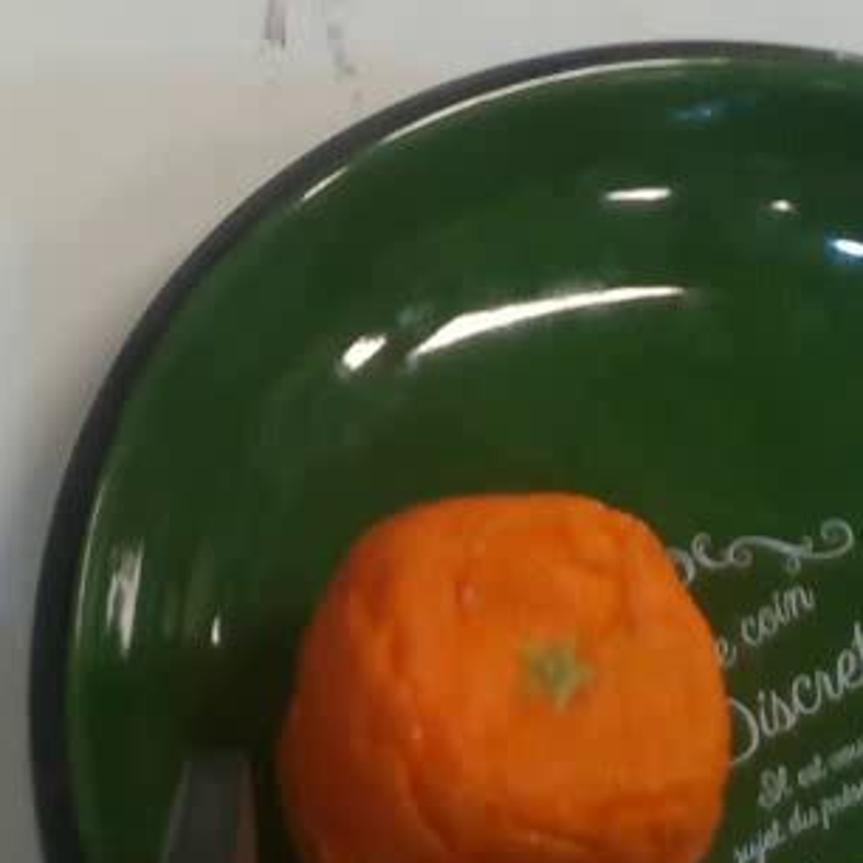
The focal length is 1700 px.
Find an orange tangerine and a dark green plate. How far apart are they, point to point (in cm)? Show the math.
Orange tangerine: at (509, 723), depth: about 21.6 cm
Dark green plate: at (588, 294), depth: about 29.5 cm
Gap in the image plane: about 6.7 cm
Depth gap = 29.5 - 21.6 = 7.9 cm
Straight-line distance = sqrt(gap in the image plane^2 + depth gap^2) = sqrt(6.7^2 + 7.9^2) = 10.4 cm
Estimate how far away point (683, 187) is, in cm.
30.1
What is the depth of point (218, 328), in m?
0.267
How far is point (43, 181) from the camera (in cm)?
29.6
